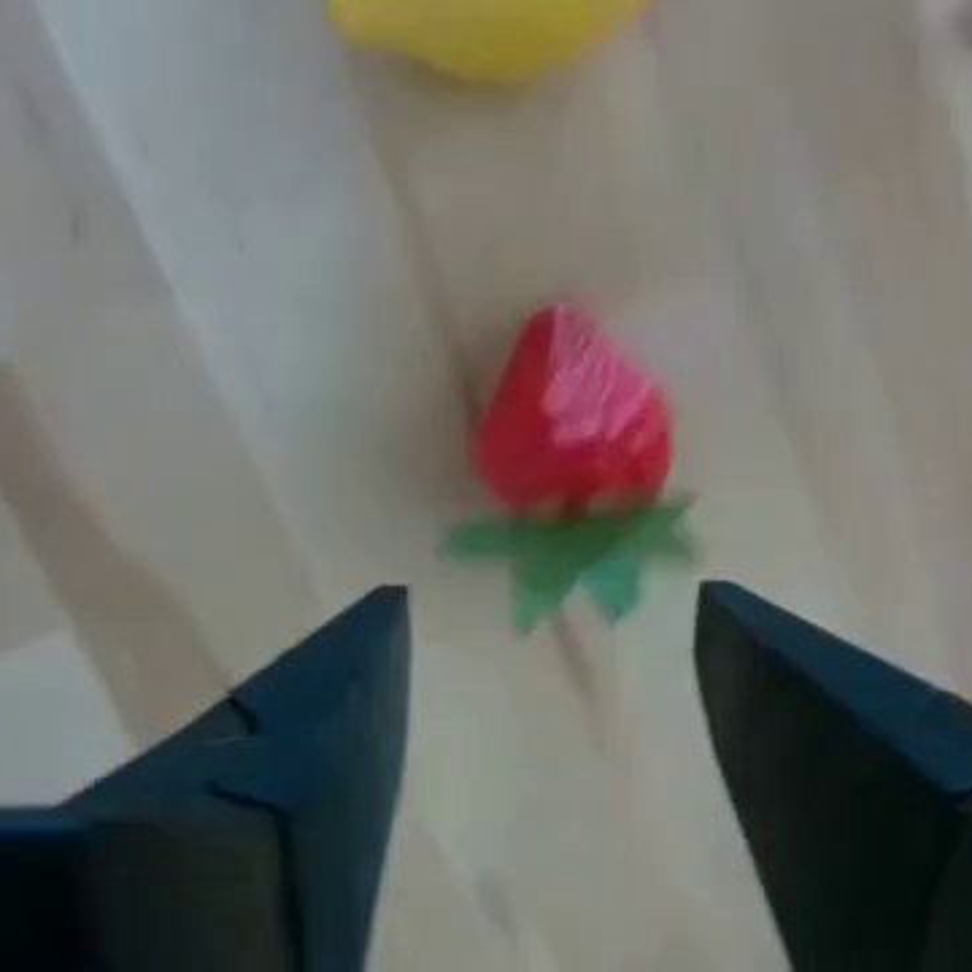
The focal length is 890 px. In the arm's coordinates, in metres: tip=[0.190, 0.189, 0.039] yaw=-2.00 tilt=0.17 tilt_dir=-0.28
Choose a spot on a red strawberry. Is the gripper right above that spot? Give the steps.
Red strawberry: pixel (576, 433)
Where the gripper would land: (554, 534)
Offset right in the image ≈ 0.001 m
Offset up in the image ≈ 0.021 m
Image right, in the arm's axes = (cos(yaw), sin(yaw)) = (cos(-2.00), sin(-2.00)) = (-0.416, -0.909)
Image up, in the arm's axes = (-sin(yaw), cos(yaw)) = (0.909, -0.416)
Move = offset right × image right + offset up × image up = 0.001 × (-0.416, -0.909) + 0.021 × (0.909, -0.416) = (0.019, -0.010) m
Target = tip + move = (0.190, 0.189) + (0.019, -0.010) = (0.209, 0.179) m
Distance to move = √(0.019² + (-0.010)²) = 0.021 m
Lined up (within 0.02 m)? 0.021 ≥ 0.02, so no
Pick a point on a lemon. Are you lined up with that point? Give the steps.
Lemon: pixel (490, 49)
Where the gripper would land: (554, 534)
Offset right in the image ≈ -0.012 m
Offset up in the image ≈ 0.074 m
Image right, in the arm's axes = (cos(yaw), sin(yaw)) = (cos(-2.00), sin(-2.00)) = (-0.416, -0.909)
Image up, in the arm's axes = (-sin(yaw), cos(yaw)) = (0.909, -0.416)
Move = offset right × image right + offset up × image up = -0.012 × (-0.416, -0.909) + 0.074 × (0.909, -0.416) = (0.072, -0.020) m
Target = tip + move = (0.190, 0.189) + (0.072, -0.020) = (0.262, 0.169) m
Distance to move = √(0.072² + (-0.020)²) = 0.075 m
Lined up (within 0.02 m)? 0.075 ≥ 0.02, so no
